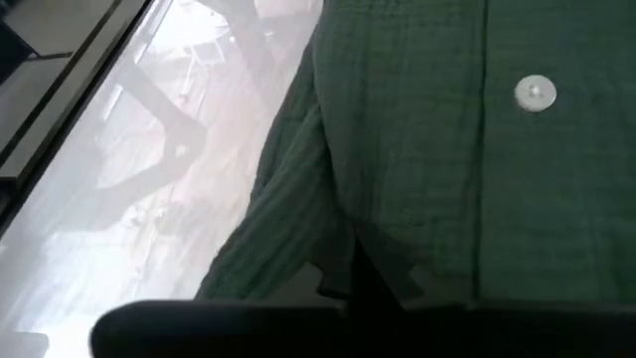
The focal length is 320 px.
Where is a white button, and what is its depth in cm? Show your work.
Location: (536, 91)
Endpoints: (521, 79), (549, 106)
Apparent span = √((549 − 521)² + (106 − 79)²) = 39 px
Actual span ≈ 1.4 cm
Depth = focal length × actual span ÷ apparent span = 320 × 1.4 ÷ 39 = 11.5 cm
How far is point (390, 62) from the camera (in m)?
0.13
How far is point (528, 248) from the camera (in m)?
0.10
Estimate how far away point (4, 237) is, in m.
0.15
